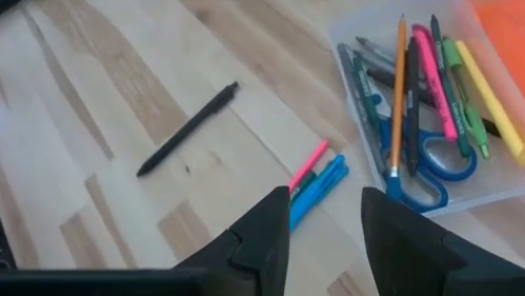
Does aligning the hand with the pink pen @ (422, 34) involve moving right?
Yes.

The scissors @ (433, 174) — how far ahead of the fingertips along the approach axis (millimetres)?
168 mm.

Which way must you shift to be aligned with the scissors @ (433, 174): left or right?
Right.

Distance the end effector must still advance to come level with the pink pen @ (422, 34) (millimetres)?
263 mm.

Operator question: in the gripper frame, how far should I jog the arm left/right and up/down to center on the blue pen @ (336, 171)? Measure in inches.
1.1 in to the right / 3.1 in down.

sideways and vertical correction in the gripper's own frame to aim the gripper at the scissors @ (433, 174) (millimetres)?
109 mm to the right / 73 mm down.

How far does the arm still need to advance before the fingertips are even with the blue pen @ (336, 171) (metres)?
0.186 m.

